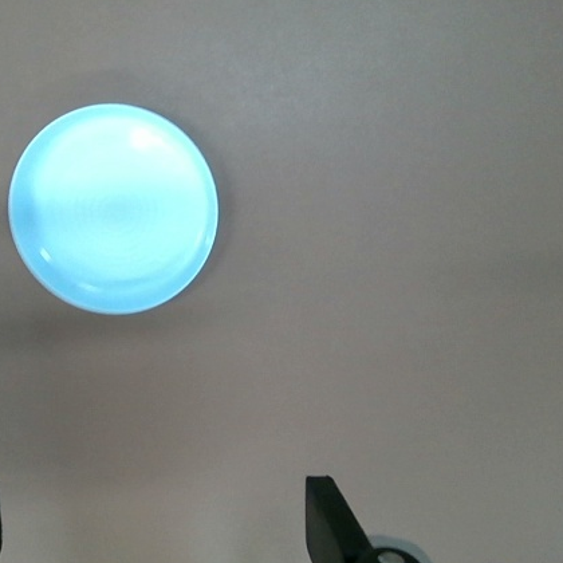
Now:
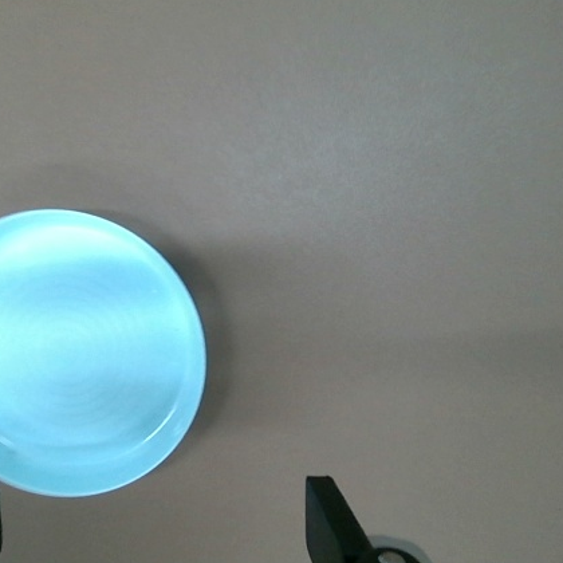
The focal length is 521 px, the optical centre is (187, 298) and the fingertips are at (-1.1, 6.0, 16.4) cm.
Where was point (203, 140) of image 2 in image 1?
[221, 56]
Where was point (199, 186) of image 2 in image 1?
[219, 93]
